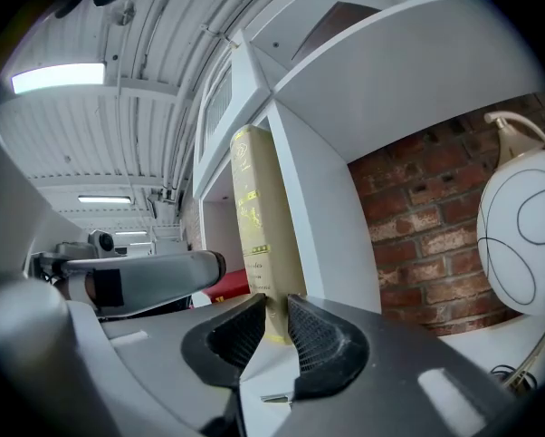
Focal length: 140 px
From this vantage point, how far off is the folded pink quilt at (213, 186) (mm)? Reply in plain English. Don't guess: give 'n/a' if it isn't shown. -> n/a
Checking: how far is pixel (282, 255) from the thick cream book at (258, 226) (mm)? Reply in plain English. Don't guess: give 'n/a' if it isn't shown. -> The distance is about 32 millimetres.
